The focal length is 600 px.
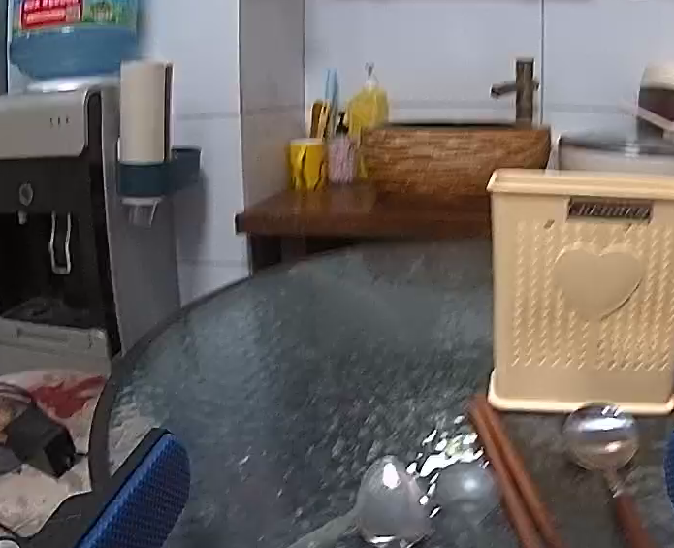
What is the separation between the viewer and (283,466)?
1.141ft

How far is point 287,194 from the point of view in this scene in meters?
1.275

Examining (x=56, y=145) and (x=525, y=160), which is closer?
(x=56, y=145)

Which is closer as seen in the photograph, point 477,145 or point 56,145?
point 56,145

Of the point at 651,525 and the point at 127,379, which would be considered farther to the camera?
the point at 127,379

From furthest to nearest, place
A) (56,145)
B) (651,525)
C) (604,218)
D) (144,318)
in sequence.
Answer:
(144,318) > (56,145) > (604,218) > (651,525)

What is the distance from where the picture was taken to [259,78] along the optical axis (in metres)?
1.179

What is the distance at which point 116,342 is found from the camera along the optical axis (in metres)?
1.016

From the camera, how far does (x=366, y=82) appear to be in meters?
1.419

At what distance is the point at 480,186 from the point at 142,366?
2.360 feet

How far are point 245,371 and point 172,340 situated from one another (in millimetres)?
106

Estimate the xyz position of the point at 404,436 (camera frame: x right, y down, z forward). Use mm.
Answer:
(42, 105, 372)

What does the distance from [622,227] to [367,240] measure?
0.763 meters

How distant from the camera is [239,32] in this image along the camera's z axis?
106.1 cm

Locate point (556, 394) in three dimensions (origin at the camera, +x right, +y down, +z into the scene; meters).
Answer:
(0.147, 0.083, 0.380)

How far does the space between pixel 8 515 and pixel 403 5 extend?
1330 millimetres

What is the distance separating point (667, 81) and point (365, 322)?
0.933 m

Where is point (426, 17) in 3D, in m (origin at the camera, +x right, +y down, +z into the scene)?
(0.202, -0.621, 1.342)

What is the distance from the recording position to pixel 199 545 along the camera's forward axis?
280 millimetres

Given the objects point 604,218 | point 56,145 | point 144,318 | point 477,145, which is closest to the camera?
point 604,218

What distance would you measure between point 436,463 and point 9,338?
99.6cm

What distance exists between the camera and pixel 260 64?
46.34 inches

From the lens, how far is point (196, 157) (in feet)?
3.531
